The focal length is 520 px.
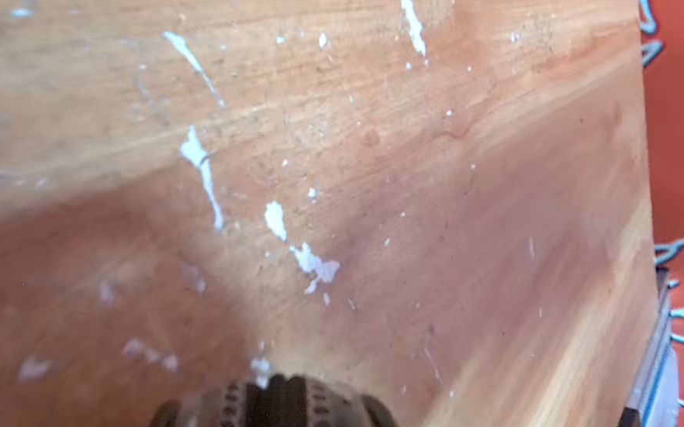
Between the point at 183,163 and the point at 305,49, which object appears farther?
the point at 305,49

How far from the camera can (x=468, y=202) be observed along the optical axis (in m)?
0.217

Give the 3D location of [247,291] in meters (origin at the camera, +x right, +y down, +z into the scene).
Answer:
(-0.023, 0.017, 0.122)

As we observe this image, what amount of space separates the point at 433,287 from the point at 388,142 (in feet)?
0.180

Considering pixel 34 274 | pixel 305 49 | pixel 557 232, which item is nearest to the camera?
pixel 34 274

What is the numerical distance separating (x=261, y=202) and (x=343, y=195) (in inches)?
1.29

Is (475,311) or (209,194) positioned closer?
(209,194)

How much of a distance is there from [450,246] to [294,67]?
0.326 feet

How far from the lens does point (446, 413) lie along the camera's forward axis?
20.2 cm

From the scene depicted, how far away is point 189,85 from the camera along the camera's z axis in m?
0.108

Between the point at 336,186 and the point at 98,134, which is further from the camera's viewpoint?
the point at 336,186

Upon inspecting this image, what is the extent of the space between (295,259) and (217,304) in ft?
0.089

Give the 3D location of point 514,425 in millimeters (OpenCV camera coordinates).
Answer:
(79, 93, 257)

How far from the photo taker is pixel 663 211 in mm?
600

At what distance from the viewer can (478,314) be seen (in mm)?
224

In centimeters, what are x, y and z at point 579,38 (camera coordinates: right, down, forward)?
(14.2, -10.0, 33.9)

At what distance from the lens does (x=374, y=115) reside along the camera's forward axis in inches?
6.46

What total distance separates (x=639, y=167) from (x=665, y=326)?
207 mm

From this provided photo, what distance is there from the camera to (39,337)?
0.273 feet

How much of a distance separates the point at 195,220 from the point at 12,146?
3.9 centimetres

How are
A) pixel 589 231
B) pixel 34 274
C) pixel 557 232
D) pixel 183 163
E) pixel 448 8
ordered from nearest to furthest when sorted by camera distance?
1. pixel 34 274
2. pixel 183 163
3. pixel 448 8
4. pixel 557 232
5. pixel 589 231

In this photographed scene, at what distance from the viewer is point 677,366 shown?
63.8cm

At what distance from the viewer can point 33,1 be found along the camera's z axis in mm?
82
